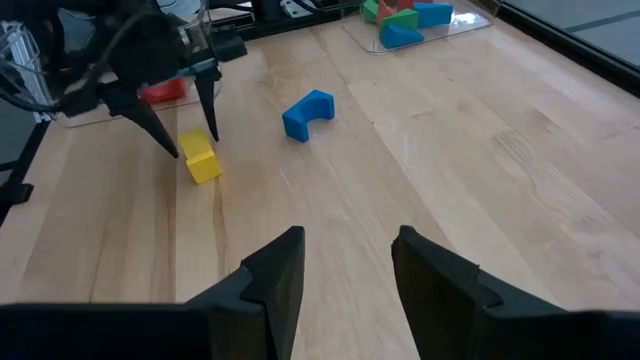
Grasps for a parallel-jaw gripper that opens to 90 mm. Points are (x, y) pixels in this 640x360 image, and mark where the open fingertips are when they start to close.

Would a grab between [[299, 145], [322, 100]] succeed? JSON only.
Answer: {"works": true}

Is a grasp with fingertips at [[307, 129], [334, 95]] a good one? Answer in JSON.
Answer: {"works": false, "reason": "finger_hits_object"}

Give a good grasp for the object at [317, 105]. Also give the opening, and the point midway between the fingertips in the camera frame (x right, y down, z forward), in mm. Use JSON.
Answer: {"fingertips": [[277, 131], [339, 107]], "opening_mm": 83, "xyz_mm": [-16, -75, 396]}

